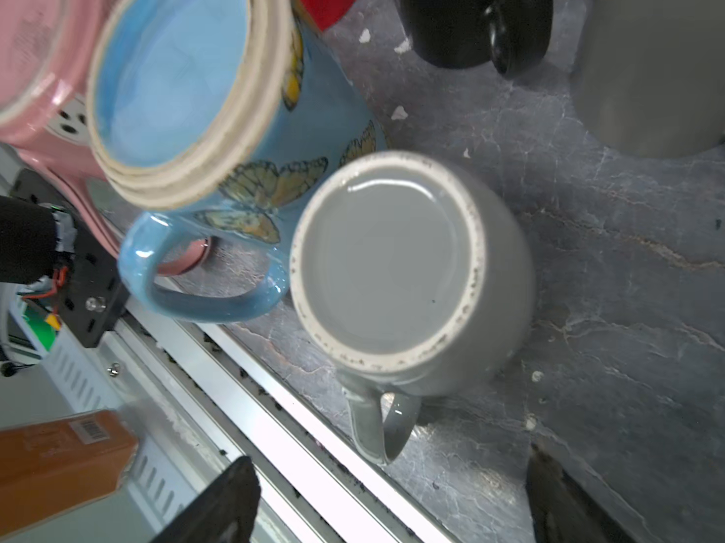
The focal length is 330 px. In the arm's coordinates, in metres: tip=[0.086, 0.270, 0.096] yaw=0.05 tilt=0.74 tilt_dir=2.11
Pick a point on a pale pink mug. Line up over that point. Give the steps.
Pale pink mug: pixel (30, 40)
Spot straight below the gripper: (452, 422)
Error right in the image ≈ -0.149 m
Error up in the image ≈ 0.153 m
Image right, in the arm's axes = (cos(yaw), sin(yaw)) = (cos(0.05), sin(0.05)) = (0.999, 0.050)
Image up, in the arm's axes = (-sin(yaw), cos(yaw)) = (-0.050, 0.999)
Move = error right · image right + error up · image up = -0.149 · (0.999, 0.050) + 0.153 · (-0.050, 0.999) = (-0.157, 0.145) m
Target = tip + move = (0.086, 0.270) + (-0.157, 0.145) = (-0.071, 0.415) m
Length of the move = √((-0.157)² + 0.145²) = 0.214 m
Already lined up (within 0.02 m)? 0.214 ≥ 0.02, so no
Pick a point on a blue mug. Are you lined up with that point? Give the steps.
Blue mug: pixel (228, 112)
Spot straight below the gripper: (452, 422)
Error right in the image ≈ -0.034 m
Error up in the image ≈ 0.094 m
Image right, in the arm's axes = (cos(yaw), sin(yaw)) = (cos(0.05), sin(0.05)) = (0.999, 0.050)
Image up, in the arm's axes = (-sin(yaw), cos(yaw)) = (-0.050, 0.999)
Move = error right · image right + error up · image up = -0.034 · (0.999, 0.050) + 0.094 · (-0.050, 0.999) = (-0.039, 0.092) m
Target = tip + move = (0.086, 0.270) + (-0.039, 0.092) = (0.047, 0.362) m
Length of the move = √((-0.039)² + 0.092²) = 0.100 m
Lined up (within 0.02 m)? 0.100 ≥ 0.02, so no
